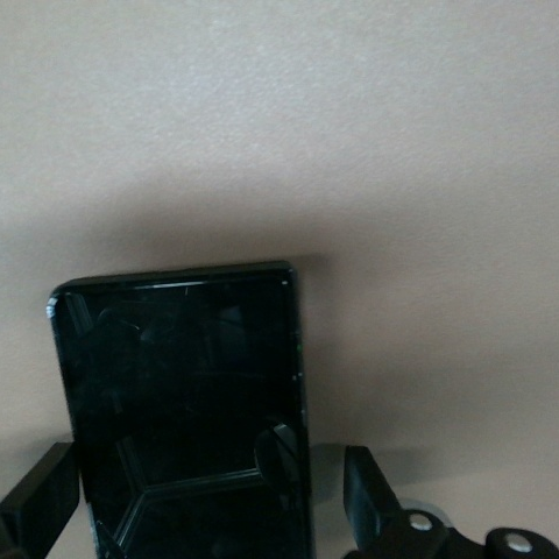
**Question:** lateral offset of the glossy black slab phone at x=185, y=397 from the gripper fingers, in mm?
**Answer:** Left: 5 millimeters

**Question:** vertical distance from gripper axis to the glossy black slab phone at x=185, y=397 (gripper frame)?
Options: down: 33 millimeters | up: 33 millimeters
**Answer:** up: 33 millimeters

